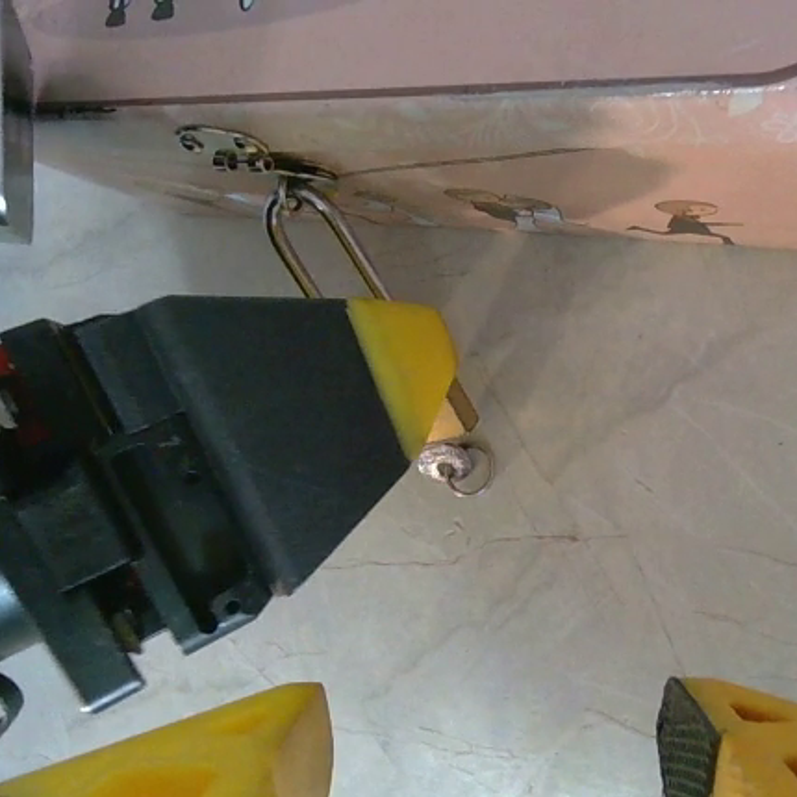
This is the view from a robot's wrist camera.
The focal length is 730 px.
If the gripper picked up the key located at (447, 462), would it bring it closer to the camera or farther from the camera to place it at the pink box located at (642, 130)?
closer
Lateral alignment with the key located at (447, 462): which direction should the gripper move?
left
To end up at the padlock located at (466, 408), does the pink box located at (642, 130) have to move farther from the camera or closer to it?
farther
